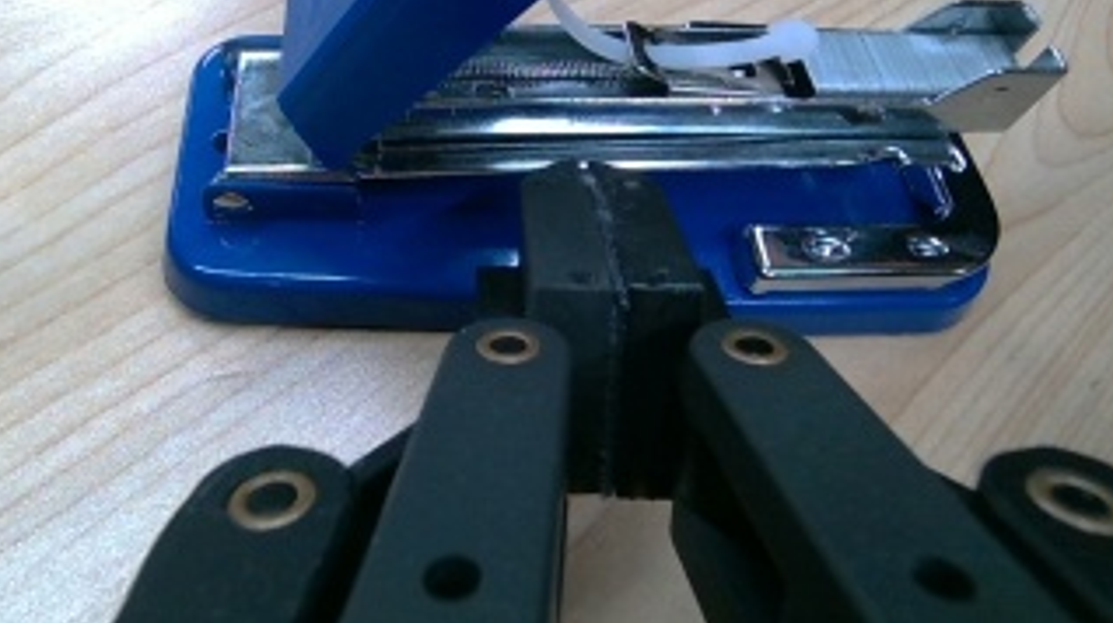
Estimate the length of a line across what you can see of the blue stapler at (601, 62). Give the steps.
Actual size ~ 13.0 cm
Edge pixels: (202, 59), (1063, 67)
Size in pixels = sqrt((1063 - 202)**2 + (67 - 59)**2) = 861 px
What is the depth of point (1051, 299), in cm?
13.8
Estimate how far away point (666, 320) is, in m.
0.062
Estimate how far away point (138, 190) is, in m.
0.120
